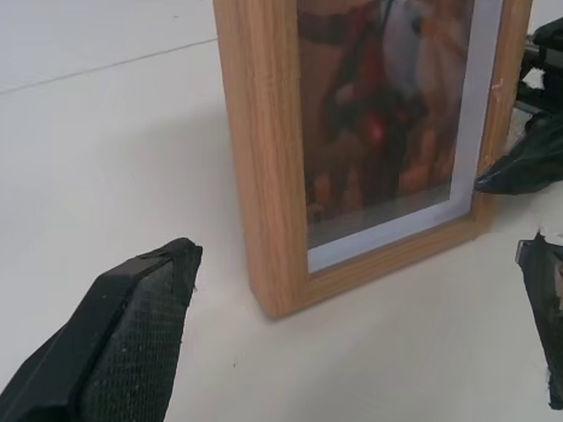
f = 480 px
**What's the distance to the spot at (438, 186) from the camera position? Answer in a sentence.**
Its depth is about 0.185 m.

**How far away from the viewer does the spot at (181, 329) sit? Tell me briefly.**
0.094 m.

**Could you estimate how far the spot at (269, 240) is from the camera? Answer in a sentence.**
It's roughly 0.156 m from the lens.

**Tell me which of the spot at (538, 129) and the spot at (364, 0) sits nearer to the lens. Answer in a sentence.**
It looks like the spot at (364, 0) is nearer.

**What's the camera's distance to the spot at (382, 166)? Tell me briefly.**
0.169 m or so.

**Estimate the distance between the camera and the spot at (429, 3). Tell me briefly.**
Close to 0.148 m.

